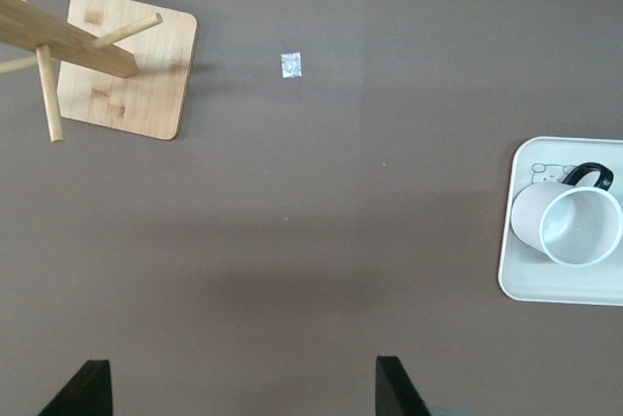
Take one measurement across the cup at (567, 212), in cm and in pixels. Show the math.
Actual size ≈ 10.2 cm
Opposite edges: (555, 182), (589, 265)
Apparent size = sqrt((589 - 555)^2 + (265 - 182)^2) = 90 px
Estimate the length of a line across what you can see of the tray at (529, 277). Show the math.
Actual size ≈ 22.1 cm
Opposite edges: (568, 303), (577, 138)
Apparent size = sqrt((577 - 568)^2 + (303 - 138)^2) = 165 px
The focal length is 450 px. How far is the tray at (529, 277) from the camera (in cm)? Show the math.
Distance = focal length * actual size / apparent size = 450 * 22.1 / 165 = 60.3 cm
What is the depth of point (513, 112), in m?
0.57
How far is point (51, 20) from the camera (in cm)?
35.5
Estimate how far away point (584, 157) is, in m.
0.58
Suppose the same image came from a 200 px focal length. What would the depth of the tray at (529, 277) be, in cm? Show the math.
Distance = focal length * actual size / apparent size = 200 * 22.1 / 165 = 26.8 cm
